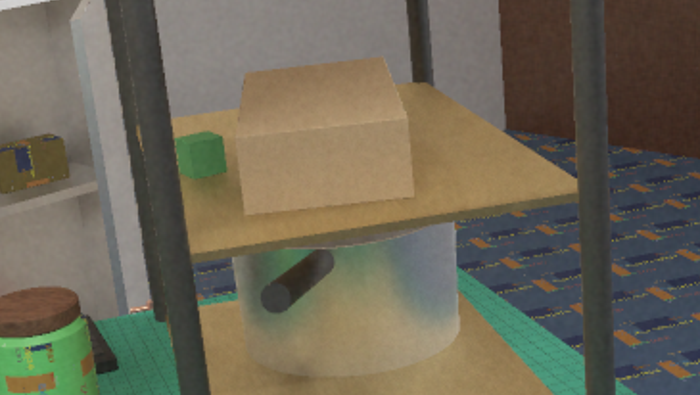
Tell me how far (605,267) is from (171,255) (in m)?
0.291

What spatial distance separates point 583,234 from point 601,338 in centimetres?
7.4

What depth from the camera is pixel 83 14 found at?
179.0cm

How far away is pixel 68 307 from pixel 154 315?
34.9 centimetres

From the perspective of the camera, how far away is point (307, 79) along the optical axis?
108.0 centimetres

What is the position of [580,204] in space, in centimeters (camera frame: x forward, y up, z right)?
(90.4, -0.5, 15.2)

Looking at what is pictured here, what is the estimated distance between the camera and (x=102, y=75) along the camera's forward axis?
77.05 inches

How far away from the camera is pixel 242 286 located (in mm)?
1155

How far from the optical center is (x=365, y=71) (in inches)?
42.72

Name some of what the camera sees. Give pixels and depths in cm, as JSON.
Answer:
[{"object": "jar", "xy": [45, 386], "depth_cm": 96.0}, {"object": "pot", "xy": [351, 303], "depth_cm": 110.2}]

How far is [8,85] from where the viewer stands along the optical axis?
2.275 metres

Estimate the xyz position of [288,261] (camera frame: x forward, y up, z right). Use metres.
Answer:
(1.100, -0.053, -0.050)

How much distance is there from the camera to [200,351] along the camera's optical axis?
2.845 feet

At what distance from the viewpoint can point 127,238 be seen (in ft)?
6.568
